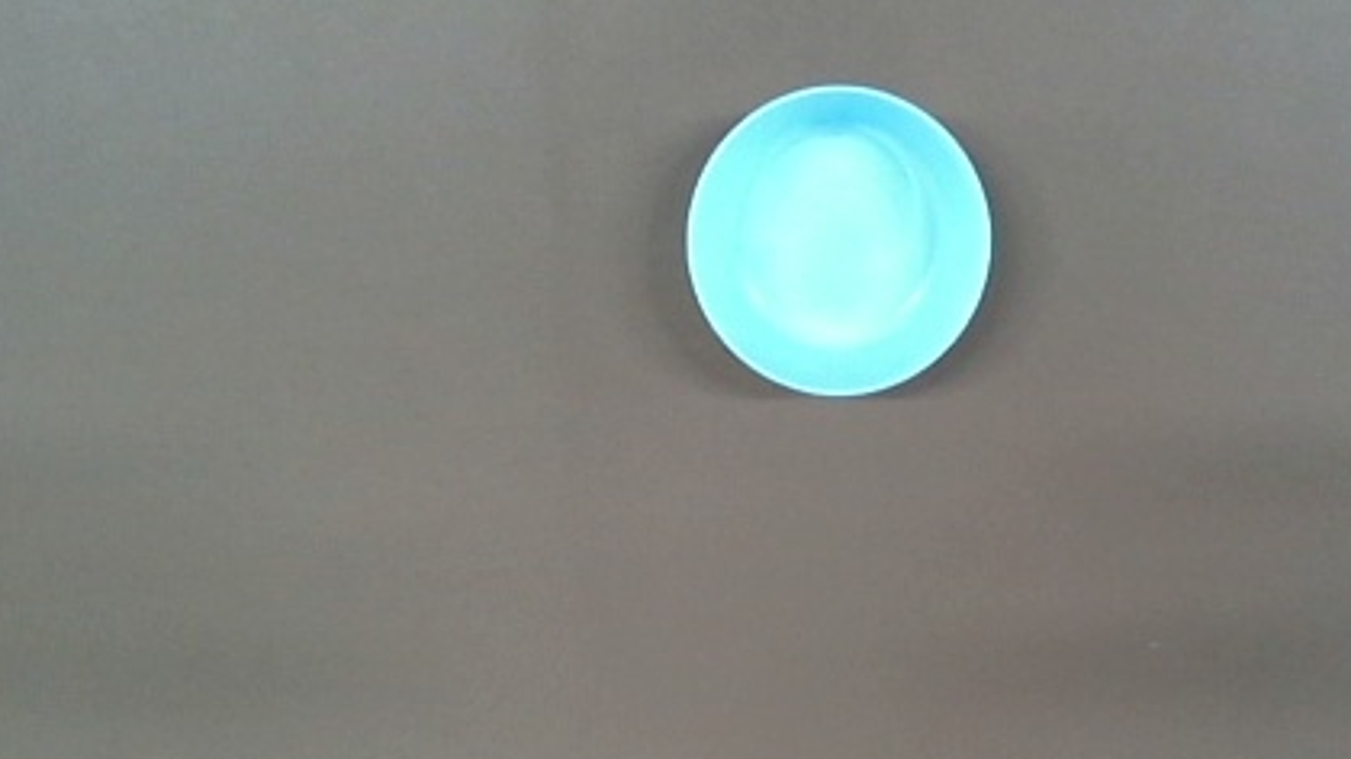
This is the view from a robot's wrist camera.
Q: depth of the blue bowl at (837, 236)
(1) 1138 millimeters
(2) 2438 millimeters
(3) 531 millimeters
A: 3
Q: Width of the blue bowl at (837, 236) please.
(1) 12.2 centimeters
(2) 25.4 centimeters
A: 1
